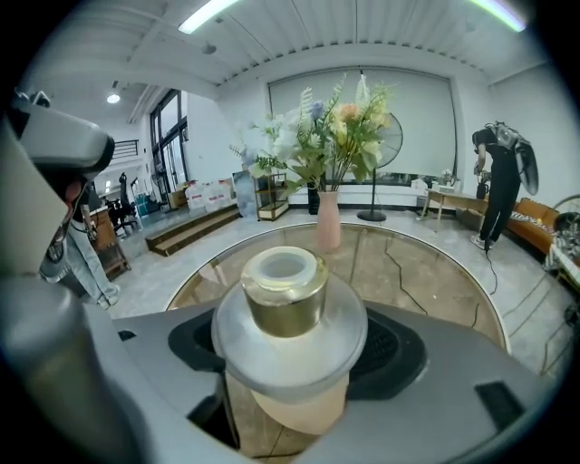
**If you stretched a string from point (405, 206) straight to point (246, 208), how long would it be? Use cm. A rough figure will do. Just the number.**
261

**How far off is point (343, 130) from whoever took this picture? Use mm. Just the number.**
177

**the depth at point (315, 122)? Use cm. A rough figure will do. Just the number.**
16

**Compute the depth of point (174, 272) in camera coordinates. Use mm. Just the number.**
958

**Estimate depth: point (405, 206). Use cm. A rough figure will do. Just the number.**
178

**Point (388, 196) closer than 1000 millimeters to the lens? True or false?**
False.

